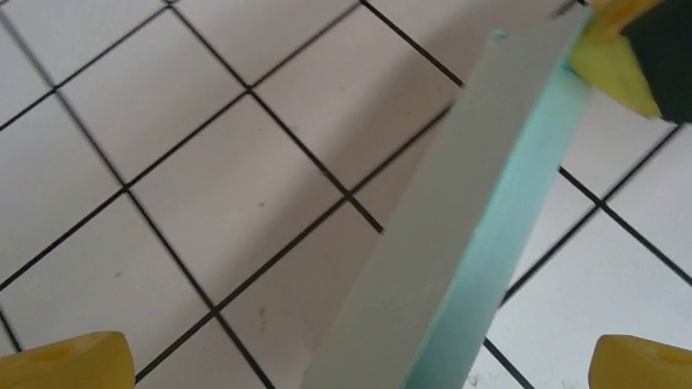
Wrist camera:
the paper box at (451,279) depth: 11.8 centimetres.
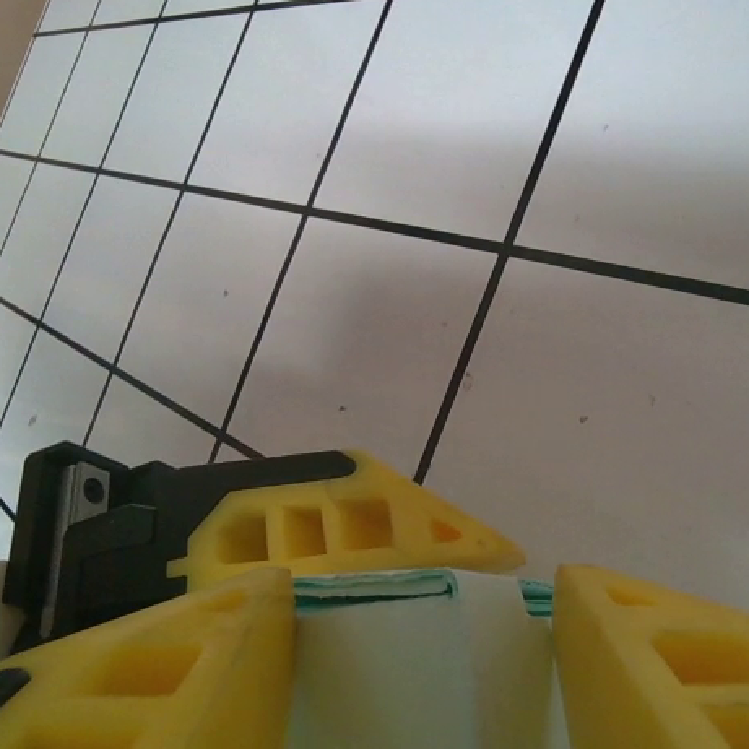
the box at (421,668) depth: 7.8 centimetres.
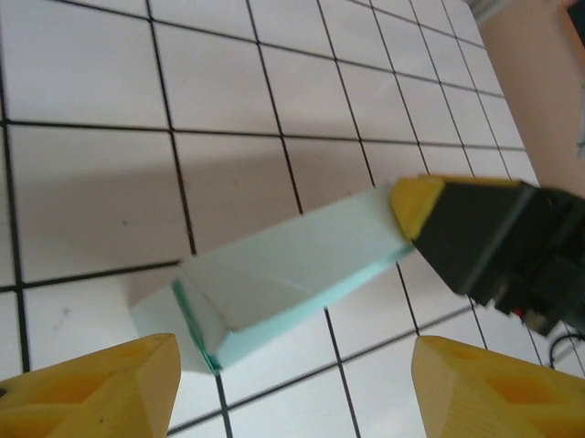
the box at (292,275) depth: 15.0 centimetres.
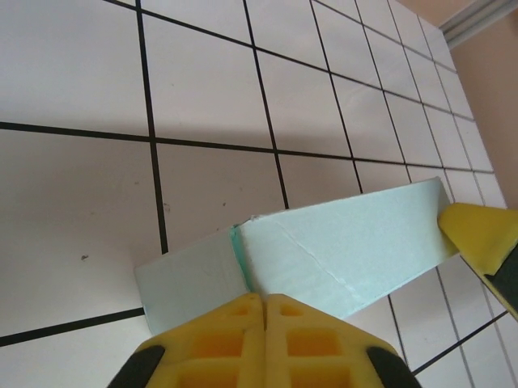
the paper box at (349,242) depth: 12.8 centimetres.
